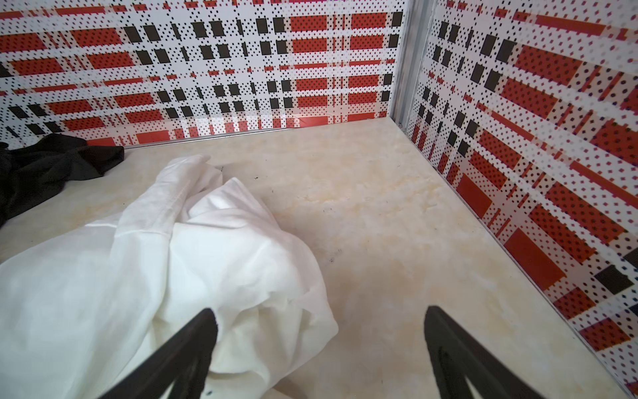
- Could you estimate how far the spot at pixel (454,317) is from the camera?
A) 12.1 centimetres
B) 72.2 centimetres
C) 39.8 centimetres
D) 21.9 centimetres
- D)
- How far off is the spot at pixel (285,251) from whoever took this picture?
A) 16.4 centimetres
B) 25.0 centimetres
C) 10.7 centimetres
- A)
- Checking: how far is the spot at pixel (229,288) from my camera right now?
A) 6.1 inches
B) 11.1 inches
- A)
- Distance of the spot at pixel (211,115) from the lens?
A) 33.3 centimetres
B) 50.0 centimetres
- B)
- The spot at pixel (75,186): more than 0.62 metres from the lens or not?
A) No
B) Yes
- A)
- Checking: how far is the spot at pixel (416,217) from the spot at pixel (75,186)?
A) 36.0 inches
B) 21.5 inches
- B)
